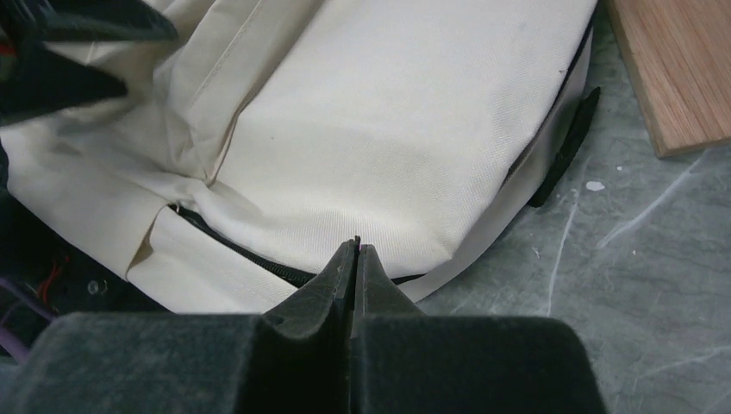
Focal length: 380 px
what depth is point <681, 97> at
It's 0.182 m away.
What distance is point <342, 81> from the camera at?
The depth is 0.213 m.
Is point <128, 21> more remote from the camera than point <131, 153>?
No
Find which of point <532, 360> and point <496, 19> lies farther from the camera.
Farther: point <496, 19>
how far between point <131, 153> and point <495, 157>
Approximately 0.239 m.
